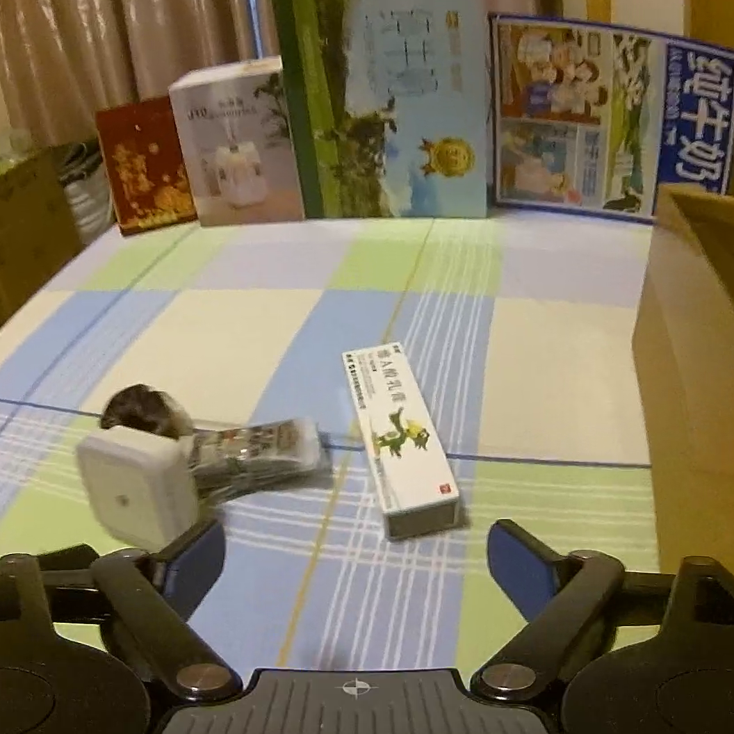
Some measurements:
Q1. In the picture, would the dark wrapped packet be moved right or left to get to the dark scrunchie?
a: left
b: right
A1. a

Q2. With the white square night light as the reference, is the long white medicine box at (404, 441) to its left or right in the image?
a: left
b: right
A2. b

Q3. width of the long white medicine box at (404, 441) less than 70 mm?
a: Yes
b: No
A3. a

